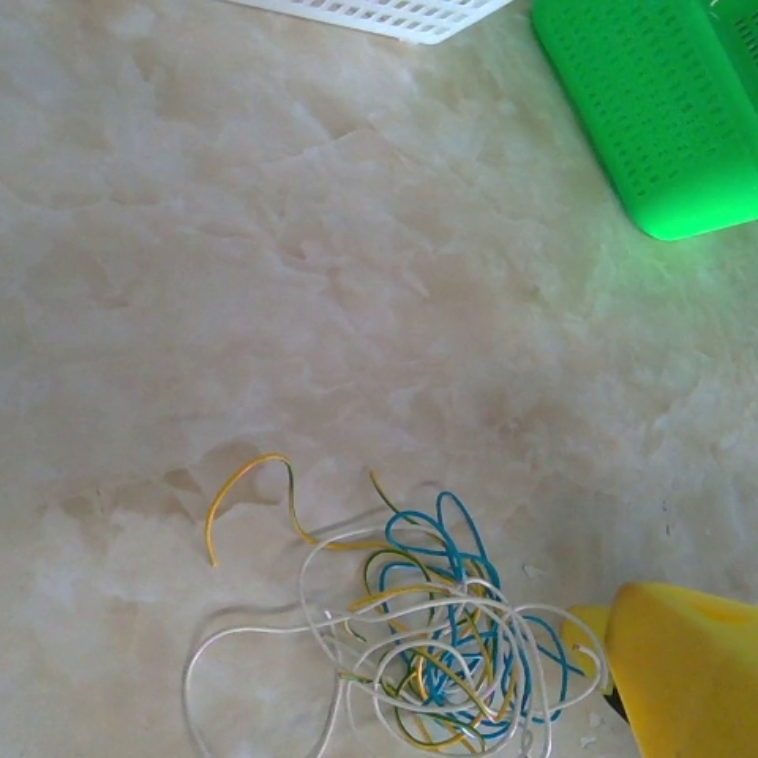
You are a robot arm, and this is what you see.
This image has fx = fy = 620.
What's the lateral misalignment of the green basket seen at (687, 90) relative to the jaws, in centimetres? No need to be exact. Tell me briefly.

Maybe 22 cm to the right.

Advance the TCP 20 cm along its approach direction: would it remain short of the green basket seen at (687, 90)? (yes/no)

yes

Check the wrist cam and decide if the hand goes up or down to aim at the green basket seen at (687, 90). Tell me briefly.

Up, toward the green basket seen at (687, 90).

